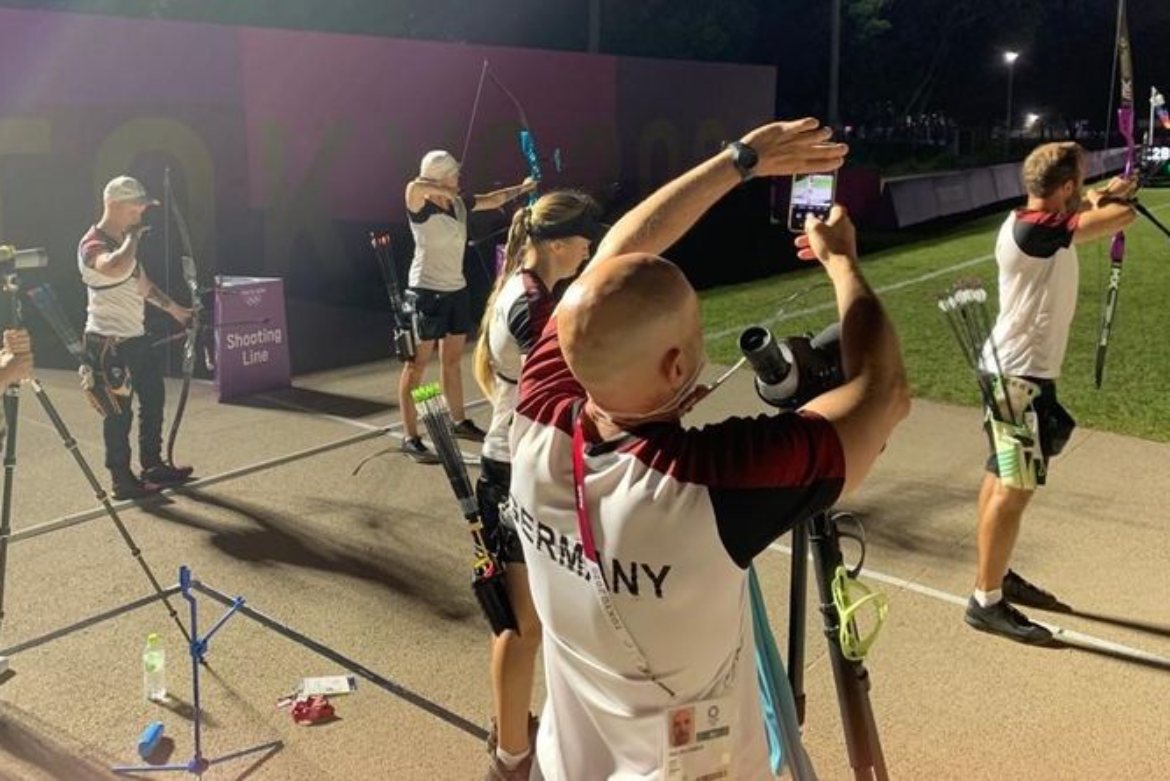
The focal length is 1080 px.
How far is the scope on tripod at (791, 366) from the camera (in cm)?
214.5
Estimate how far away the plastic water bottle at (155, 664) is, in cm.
426.6
